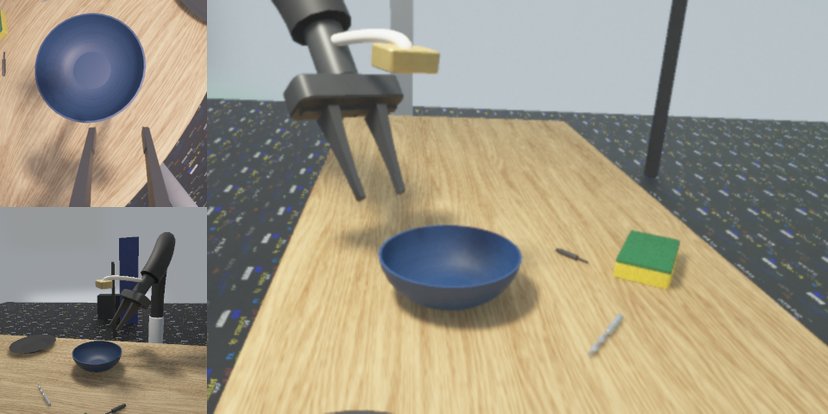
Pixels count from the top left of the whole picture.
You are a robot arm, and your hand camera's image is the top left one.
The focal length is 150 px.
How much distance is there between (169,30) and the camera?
0.799ft

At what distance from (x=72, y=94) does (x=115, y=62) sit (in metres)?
0.09

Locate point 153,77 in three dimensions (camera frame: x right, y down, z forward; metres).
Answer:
(0.090, -0.046, 0.250)

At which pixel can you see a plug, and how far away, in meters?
(3, 66), 0.258 meters

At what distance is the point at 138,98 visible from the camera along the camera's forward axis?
0.832 feet

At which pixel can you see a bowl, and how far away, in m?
(90, 68), 0.252 m

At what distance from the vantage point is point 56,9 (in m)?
0.25

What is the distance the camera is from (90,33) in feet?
0.77

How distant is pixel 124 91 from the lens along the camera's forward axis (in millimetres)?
230

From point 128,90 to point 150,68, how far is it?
0.220 ft

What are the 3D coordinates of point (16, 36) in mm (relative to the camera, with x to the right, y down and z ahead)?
(-194, -144, 261)

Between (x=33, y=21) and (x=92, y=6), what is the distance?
128 millimetres

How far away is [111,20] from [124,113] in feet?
0.51

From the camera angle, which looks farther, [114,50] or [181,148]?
[181,148]

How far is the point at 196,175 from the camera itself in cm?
91.4

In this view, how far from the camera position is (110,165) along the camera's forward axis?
0.26m

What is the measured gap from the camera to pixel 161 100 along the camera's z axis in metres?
0.25
